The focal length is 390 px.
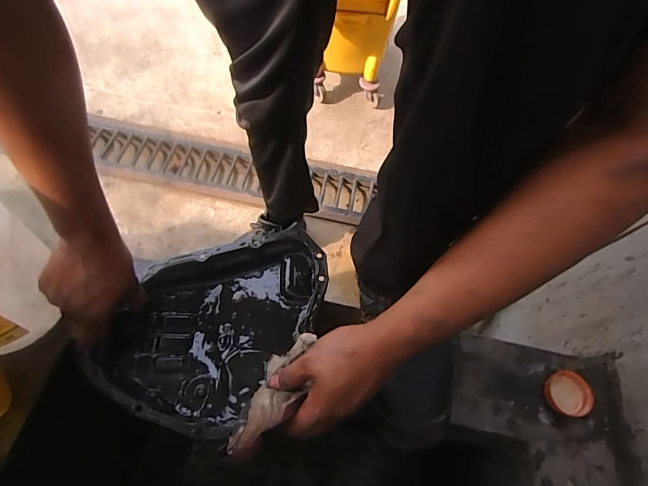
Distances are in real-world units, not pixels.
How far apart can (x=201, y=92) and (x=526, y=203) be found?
4.660 ft

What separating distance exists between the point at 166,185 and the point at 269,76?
0.791 meters

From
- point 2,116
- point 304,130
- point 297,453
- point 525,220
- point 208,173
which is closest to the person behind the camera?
point 525,220

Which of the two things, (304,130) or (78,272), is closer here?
(78,272)

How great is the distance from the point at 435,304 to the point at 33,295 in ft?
1.415

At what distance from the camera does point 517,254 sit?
0.901ft

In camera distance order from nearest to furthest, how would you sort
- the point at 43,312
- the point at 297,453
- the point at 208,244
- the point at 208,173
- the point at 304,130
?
the point at 43,312, the point at 304,130, the point at 297,453, the point at 208,244, the point at 208,173

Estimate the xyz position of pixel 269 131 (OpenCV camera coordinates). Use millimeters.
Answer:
(-97, -200, 700)

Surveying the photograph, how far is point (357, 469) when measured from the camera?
0.841 m

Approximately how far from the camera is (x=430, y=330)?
0.313 m

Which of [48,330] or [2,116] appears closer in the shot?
[2,116]

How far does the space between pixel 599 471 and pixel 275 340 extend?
16.75 inches

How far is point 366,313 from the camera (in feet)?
1.572

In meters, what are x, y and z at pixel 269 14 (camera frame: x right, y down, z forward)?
(-0.070, -0.291, 0.495)

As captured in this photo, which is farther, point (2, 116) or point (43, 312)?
point (43, 312)

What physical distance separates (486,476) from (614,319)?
28.1 centimetres

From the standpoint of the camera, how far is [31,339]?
468 millimetres

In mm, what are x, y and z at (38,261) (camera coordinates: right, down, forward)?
(-324, 21, 441)

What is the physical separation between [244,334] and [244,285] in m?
0.070

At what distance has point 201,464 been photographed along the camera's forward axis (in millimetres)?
811

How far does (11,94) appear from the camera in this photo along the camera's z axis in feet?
1.005

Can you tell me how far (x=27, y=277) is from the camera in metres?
0.423

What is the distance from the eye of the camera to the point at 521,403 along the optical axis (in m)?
0.501
